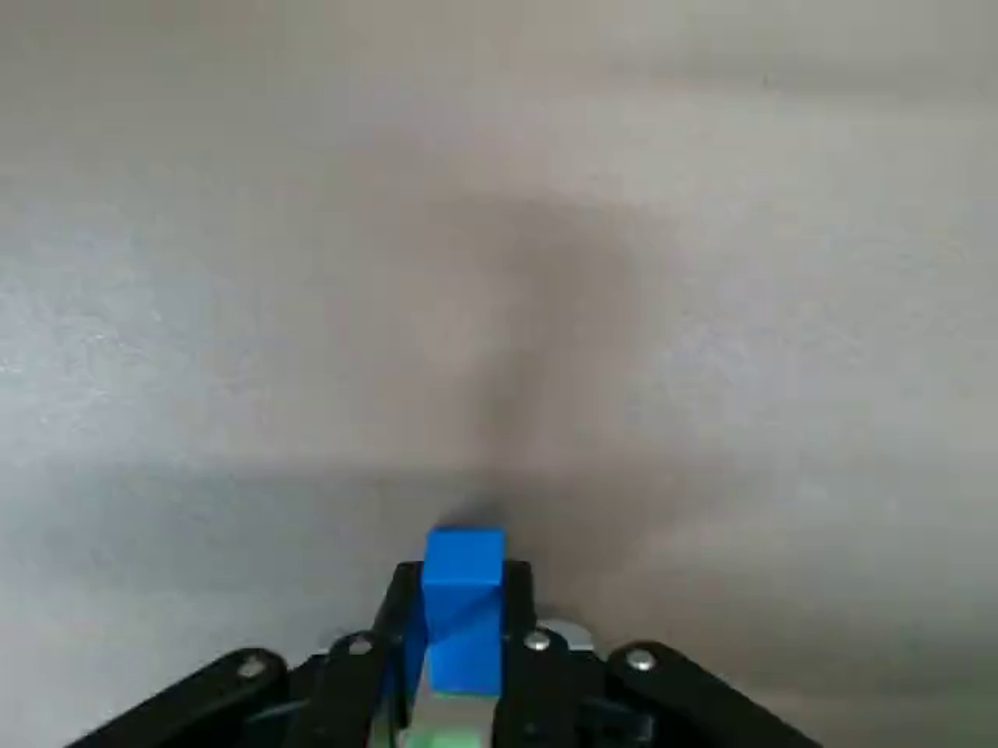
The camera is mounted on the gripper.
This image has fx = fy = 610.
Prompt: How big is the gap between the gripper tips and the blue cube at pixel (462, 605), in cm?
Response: 1.7 centimetres

